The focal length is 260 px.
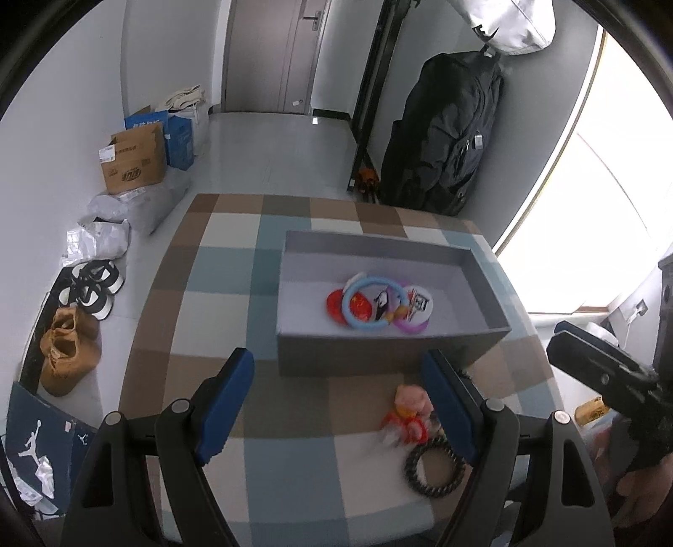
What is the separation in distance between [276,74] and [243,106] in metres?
0.44

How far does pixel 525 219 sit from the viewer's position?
1.336ft

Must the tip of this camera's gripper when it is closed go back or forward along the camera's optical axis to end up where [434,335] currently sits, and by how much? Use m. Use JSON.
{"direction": "forward", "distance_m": 0.027}

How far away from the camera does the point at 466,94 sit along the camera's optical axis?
338mm

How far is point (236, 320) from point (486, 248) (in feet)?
1.20

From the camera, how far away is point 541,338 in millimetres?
867

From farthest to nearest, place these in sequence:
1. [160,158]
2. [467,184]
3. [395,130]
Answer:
1. [160,158]
2. [395,130]
3. [467,184]

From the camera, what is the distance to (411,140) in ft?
1.62

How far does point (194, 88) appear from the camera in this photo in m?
0.89

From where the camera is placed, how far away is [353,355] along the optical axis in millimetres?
166

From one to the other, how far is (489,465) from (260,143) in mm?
1789

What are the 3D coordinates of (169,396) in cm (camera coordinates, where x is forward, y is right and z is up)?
(15.2, -12.4, -8.2)

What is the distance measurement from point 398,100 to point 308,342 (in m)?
1.15

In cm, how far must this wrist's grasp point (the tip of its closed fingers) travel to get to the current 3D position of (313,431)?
7.6

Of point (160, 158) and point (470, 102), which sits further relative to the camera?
point (160, 158)

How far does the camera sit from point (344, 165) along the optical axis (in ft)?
4.63

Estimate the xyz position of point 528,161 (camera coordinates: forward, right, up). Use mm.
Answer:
(344, 361, 236)

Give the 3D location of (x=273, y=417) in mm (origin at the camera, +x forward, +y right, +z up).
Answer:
(164, -44, -92)

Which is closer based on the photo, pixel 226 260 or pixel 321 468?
pixel 321 468

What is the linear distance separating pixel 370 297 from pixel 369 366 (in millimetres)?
81

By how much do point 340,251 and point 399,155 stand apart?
0.46 metres

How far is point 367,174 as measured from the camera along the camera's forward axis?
1182 mm

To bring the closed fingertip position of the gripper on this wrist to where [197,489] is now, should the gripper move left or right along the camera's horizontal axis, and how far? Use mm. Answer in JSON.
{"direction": "left", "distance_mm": 31}

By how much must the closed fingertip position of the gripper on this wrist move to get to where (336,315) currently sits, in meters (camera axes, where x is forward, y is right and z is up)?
(0.093, 0.001, 0.010)

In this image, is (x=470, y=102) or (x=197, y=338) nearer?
(x=197, y=338)

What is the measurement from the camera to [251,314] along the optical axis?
8.46 inches

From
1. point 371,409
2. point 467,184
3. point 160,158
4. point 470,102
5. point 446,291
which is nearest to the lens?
point 371,409
